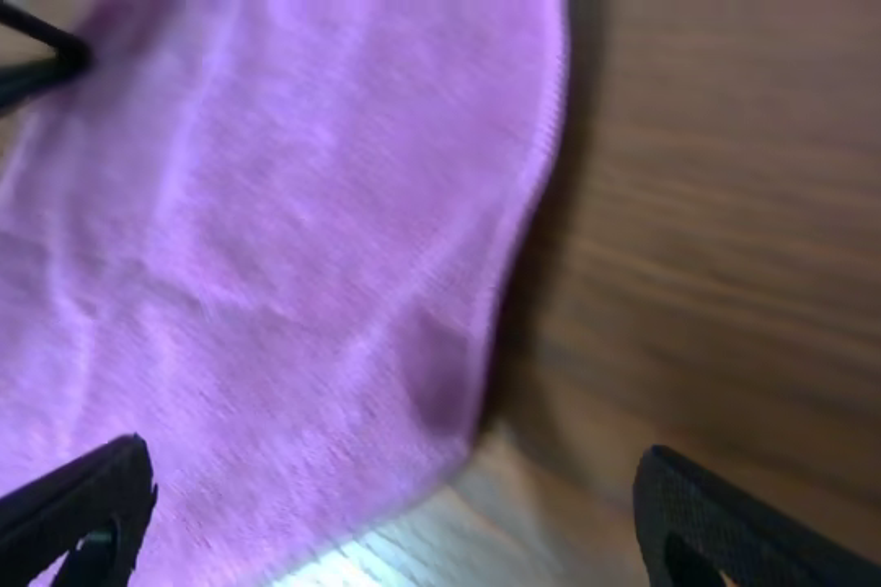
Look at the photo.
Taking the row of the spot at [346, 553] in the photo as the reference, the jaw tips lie above it.
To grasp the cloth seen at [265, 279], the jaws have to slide left.
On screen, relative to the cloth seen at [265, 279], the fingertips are lower.
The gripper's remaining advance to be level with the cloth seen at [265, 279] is 11.1 centimeters.
